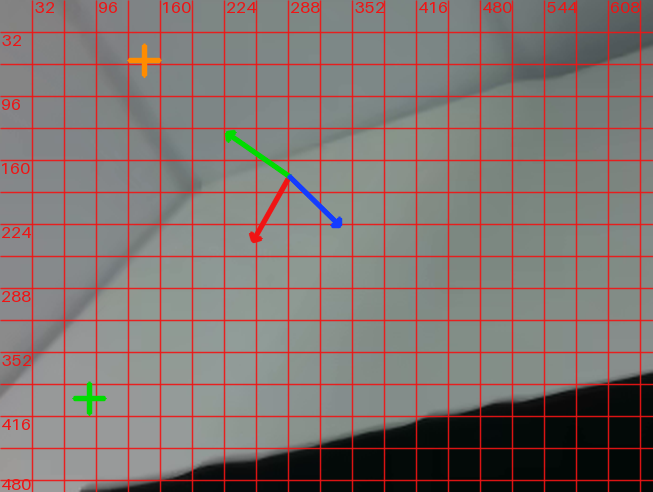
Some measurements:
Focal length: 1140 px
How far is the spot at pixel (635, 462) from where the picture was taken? 48.7 centimetres
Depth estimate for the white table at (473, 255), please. 74.1 centimetres
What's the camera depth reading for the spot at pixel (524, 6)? 93.8 centimetres
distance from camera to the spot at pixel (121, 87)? 115.7 centimetres
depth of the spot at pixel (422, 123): 101.7 centimetres
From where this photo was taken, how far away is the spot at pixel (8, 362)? 101.1 centimetres
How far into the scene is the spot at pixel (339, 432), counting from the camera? 63.5 centimetres
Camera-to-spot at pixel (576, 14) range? 92.2 centimetres
